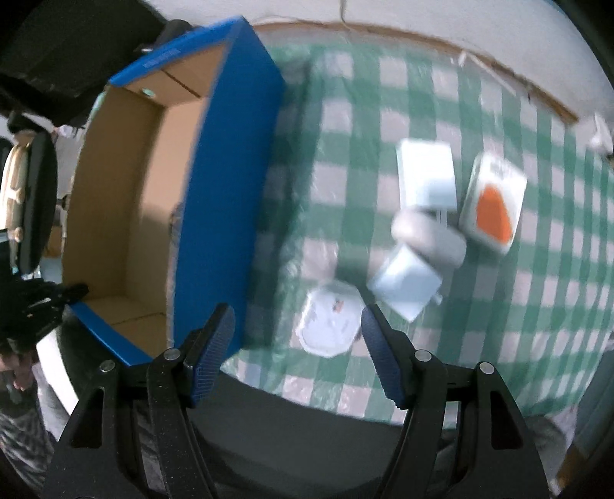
Prompt: Depth to the surface at [236, 415], please. [inches]
Response: 11.1

Prompt: Are the camera and the surface at [311, 124] separated by more than 6 inches? Answer yes or no.
Response: yes

Prompt: Depth of the surface at [137, 134] from the viewer? [inches]
Response: 10.7

Prompt: What distance is the surface at [496, 220] from the camera at? [inches]
Response: 6.4

Prompt: How far away from the viewer does the surface at [376, 274] sit? [inches]
Response: 8.1

